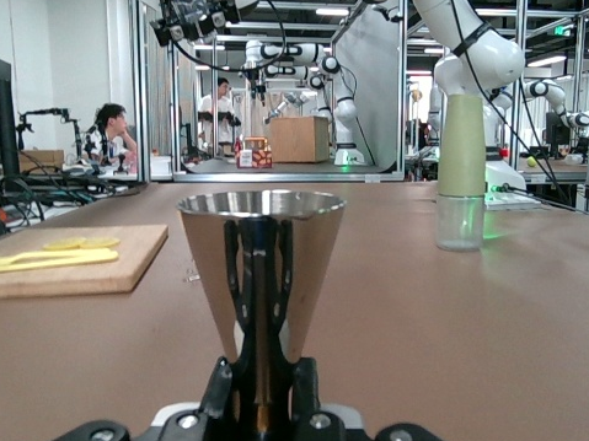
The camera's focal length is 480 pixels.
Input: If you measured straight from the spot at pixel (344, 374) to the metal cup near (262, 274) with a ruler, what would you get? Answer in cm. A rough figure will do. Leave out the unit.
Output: 25
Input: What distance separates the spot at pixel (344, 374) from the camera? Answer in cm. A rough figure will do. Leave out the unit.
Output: 34
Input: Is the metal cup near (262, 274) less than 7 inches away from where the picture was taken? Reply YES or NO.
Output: YES.
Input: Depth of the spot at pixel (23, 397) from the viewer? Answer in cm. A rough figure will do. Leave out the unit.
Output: 31
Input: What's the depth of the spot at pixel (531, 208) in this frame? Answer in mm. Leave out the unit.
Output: 1148
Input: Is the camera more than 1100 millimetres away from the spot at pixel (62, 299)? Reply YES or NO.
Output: NO.
